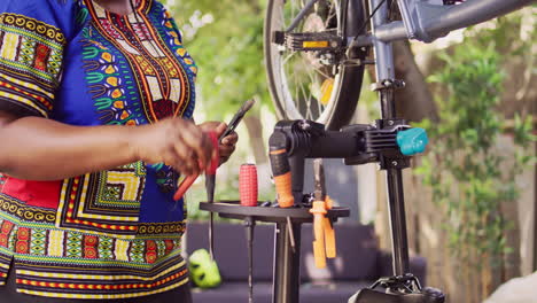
By my estimate, the orange tool on tray seen at column 321, row 219 is 1.74 metres from the camera.
The surface at column 99, row 5 sits 2.02 metres from the camera.
Going straight from the orange tool on tray seen at column 321, row 219 to the surface at column 99, row 5 covers 0.63 metres.
The real-world distance between the surface at column 69, row 61 and the surface at column 131, row 188 is approximately 0.26 metres.
Measured from the camera, the surface at column 69, row 61 is 1.88 metres away.
Seen from the camera, the surface at column 131, row 188 lies at a depth of 1.97 metres.
Along the camera's viewing axis, the surface at column 44, row 203 is 1.92 metres out.
